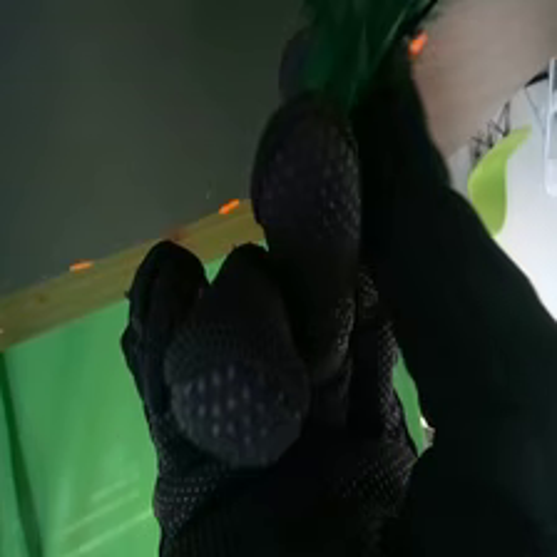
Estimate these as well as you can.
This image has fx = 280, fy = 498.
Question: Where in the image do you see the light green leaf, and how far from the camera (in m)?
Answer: (491, 187), 2.28 metres

